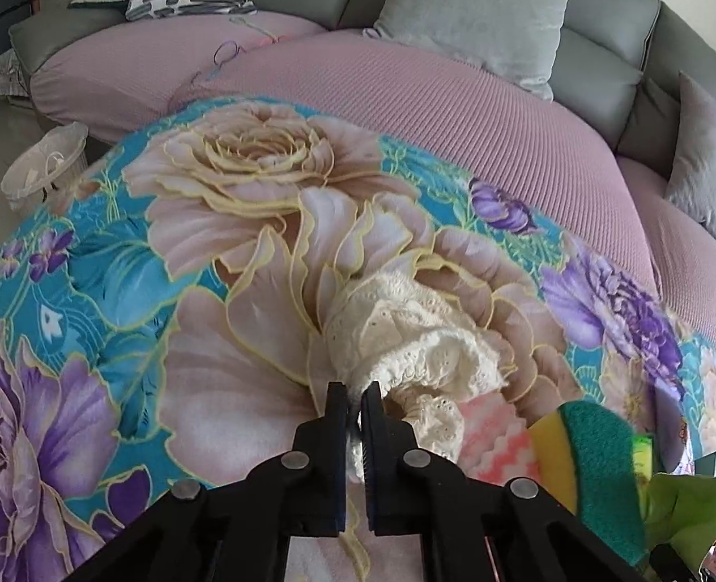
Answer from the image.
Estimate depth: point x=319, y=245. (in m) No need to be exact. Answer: 0.22 m
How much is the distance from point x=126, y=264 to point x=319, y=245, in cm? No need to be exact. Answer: 13 cm
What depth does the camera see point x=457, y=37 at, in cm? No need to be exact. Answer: 53 cm
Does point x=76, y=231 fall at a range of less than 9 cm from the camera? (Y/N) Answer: N
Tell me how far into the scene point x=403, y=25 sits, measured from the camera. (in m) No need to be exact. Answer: 0.55 m
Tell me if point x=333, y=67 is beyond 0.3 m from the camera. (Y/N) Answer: Y
